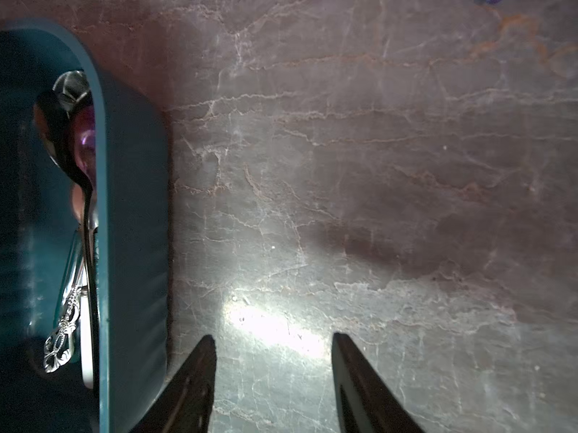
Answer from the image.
Straight-line range from the fingertips to the teal storage box at (4, 223): 24.4 cm.
